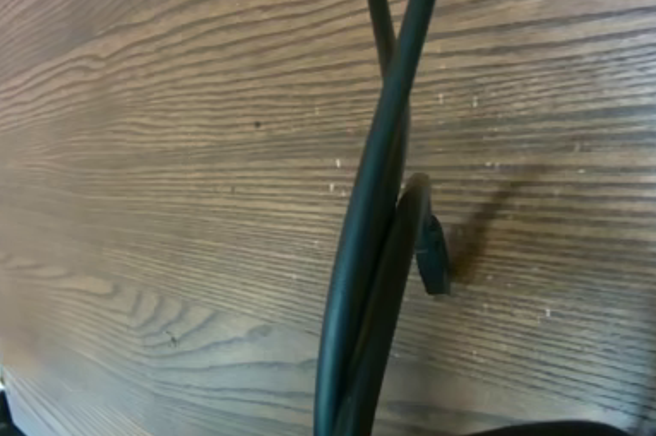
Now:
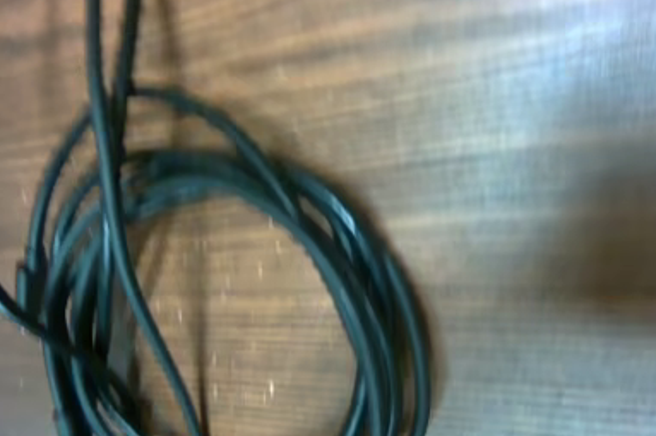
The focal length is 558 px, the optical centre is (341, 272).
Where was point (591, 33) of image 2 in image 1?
out of view
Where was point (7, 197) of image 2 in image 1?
[301, 110]
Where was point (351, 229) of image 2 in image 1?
moved
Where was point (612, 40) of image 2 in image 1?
out of view
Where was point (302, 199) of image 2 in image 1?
moved
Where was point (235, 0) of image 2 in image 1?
out of view
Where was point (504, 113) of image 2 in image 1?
out of view
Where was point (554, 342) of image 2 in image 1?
out of view
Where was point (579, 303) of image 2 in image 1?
out of view
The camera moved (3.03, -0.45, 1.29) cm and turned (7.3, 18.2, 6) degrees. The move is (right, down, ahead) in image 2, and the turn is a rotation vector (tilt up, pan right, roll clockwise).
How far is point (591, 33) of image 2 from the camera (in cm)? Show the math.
In image 1: out of view, so can't triangulate
Estimated depth ≈ 11.7 cm
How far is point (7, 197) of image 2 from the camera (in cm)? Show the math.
In image 1: (301, 110)
Lens distortion: small
Without the rotation = (301, 110) rotated by (-7.3, -18.2, -6) degrees = (102, 190)
Parallax in x = 102 - 7 = 95 px
Pixels from centre = 102 - 341 = -239 px
Depth = (focal length × move right - pixels from centre × move ahead) / parallax = (558 × 3.03 - (-239) × 1.29) / 95 = (1690.74 - (-308.31)) / 95 = 1999.05 / 95 = 21.0 cm
